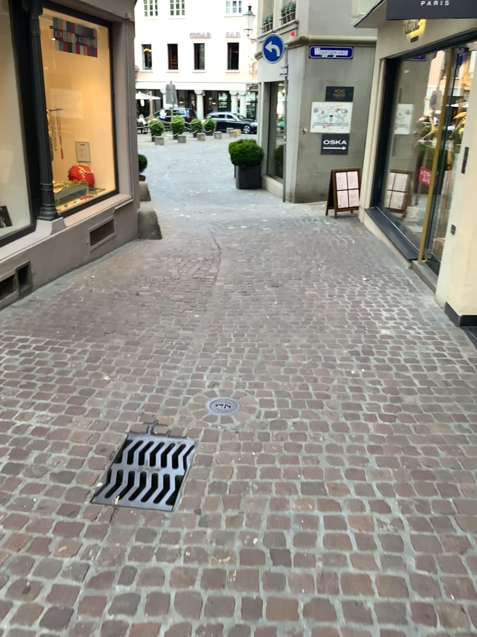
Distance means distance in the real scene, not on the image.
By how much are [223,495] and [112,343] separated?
73.7 inches

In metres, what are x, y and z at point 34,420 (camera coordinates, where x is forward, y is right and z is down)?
(2.84, -1.08, 0.58)

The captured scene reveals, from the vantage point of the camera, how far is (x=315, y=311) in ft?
15.4

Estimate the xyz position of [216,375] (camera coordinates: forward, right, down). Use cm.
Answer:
(346, -14, 42)

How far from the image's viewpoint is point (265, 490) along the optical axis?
235 centimetres

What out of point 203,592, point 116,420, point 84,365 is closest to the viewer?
point 203,592

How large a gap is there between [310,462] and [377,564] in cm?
66

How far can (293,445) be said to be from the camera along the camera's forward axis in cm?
269

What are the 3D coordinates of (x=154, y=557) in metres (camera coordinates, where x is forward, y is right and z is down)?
(1.98, -0.31, 0.91)

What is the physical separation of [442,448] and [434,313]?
2.21m

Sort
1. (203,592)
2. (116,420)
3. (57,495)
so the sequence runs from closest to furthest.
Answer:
(203,592) → (57,495) → (116,420)

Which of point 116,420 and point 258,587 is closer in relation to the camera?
point 258,587

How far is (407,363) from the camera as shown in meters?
3.65

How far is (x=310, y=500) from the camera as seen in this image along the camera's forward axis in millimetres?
2281

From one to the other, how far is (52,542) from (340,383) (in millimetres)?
1947

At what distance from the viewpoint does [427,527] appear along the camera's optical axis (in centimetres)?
212

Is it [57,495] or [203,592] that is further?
[57,495]

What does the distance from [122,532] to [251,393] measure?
1304mm

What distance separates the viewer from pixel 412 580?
1.87 metres

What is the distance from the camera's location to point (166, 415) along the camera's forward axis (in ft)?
9.80

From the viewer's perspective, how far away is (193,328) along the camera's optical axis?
167 inches

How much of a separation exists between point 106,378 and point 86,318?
115 cm
